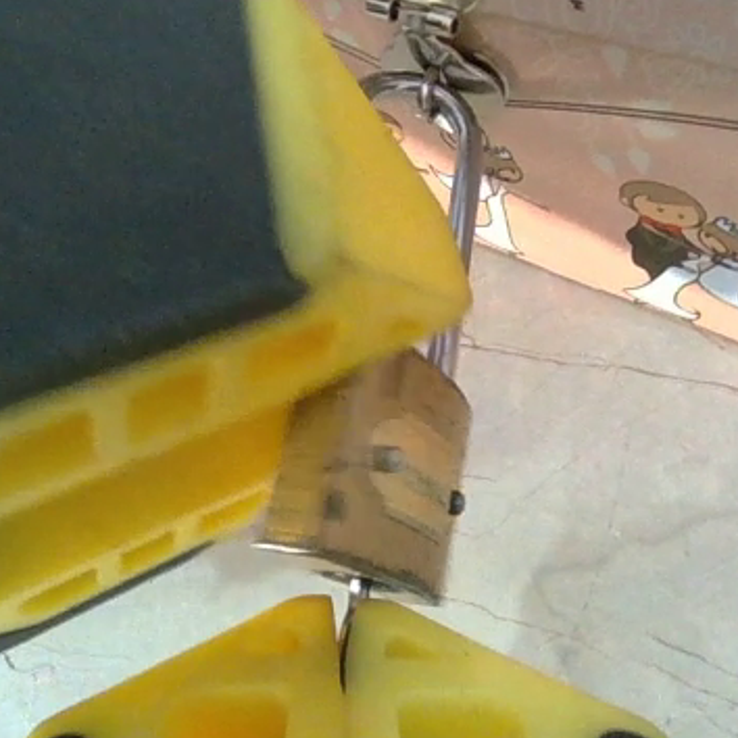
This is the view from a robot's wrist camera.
Query: Compute the distance between the fingertips and the padlock near 365,503. Reply in plain English.
Result: Straight-line range from the fingertips to the padlock near 365,503: 2 centimetres.
